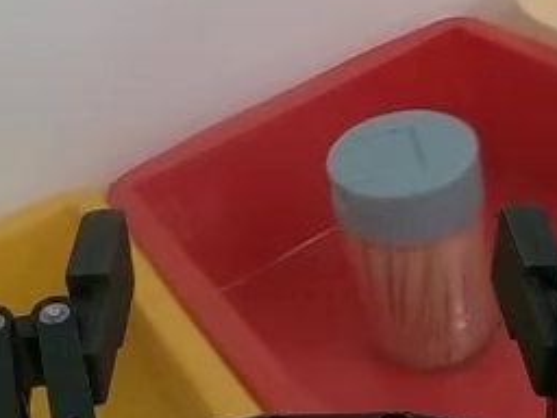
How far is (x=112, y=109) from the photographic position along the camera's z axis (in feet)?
1.17

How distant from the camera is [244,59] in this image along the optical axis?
374 millimetres

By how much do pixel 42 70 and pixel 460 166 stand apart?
0.17 metres

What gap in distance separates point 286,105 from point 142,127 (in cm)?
6.2

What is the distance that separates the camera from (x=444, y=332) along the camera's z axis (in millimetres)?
317

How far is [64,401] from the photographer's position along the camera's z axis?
14.1 centimetres

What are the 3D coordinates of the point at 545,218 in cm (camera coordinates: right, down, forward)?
(5.2, 0.2, 16.6)

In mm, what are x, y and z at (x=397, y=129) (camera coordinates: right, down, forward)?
(43, -29, 311)

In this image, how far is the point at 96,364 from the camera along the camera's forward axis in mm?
150

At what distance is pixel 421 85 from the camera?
400 mm

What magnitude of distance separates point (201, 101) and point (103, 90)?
0.04 metres

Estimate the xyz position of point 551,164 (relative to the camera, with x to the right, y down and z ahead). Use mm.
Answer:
(120, -20, 375)

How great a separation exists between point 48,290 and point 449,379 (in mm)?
162

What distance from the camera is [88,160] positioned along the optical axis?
1.182 ft

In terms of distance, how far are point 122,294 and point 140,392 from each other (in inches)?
7.24

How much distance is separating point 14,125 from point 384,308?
0.16m

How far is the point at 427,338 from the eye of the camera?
0.32m

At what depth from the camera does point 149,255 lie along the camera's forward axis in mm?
306
